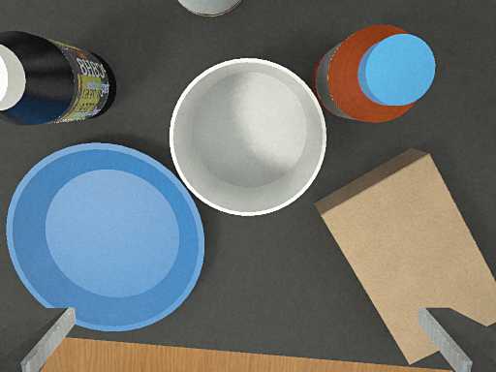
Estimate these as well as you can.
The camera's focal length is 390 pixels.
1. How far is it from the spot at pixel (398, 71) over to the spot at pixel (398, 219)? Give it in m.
0.116
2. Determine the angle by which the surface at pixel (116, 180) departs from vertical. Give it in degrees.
90
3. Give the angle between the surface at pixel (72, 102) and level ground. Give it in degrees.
90
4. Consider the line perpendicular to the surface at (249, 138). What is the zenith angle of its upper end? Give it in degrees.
0
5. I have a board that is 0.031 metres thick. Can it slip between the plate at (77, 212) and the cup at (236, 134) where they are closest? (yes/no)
no
